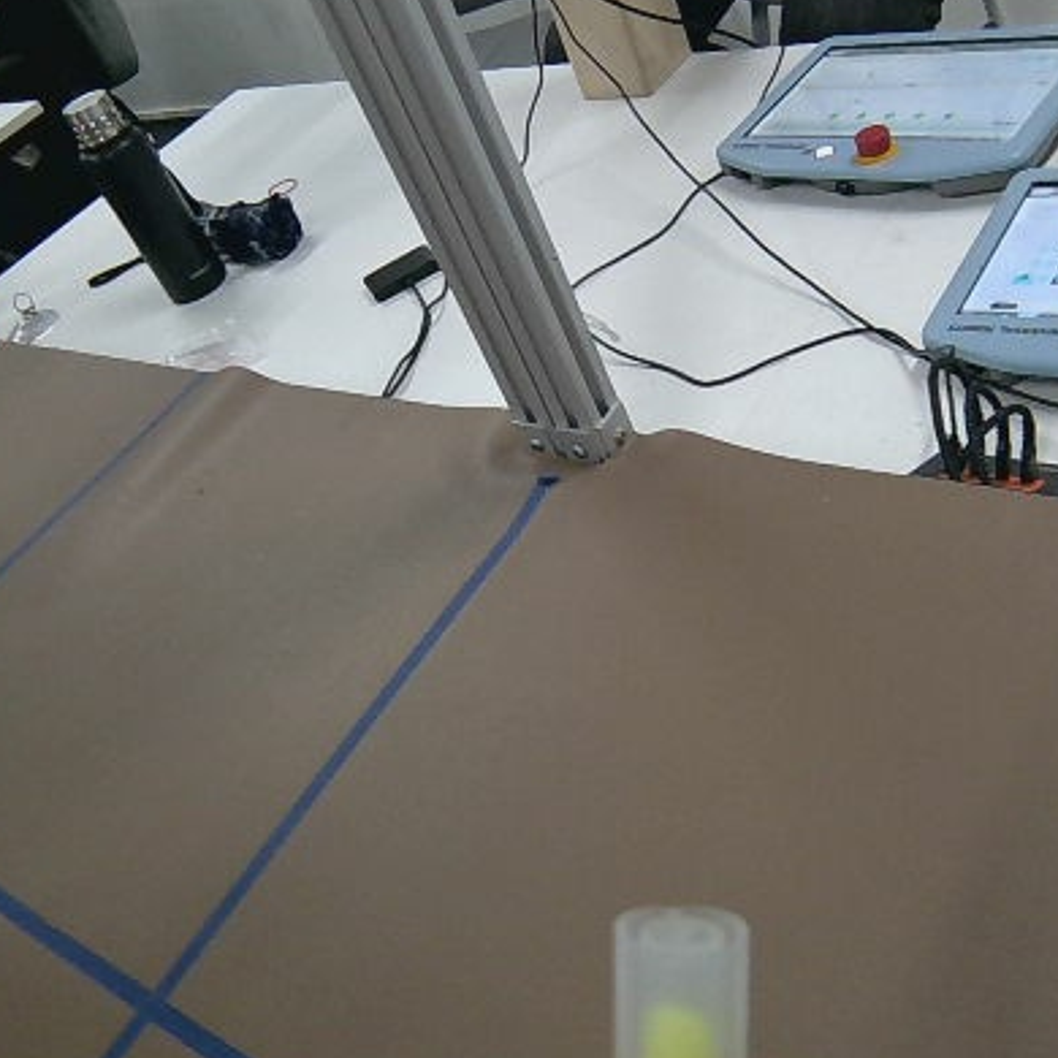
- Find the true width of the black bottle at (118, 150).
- Somewhere near 7.1 cm.
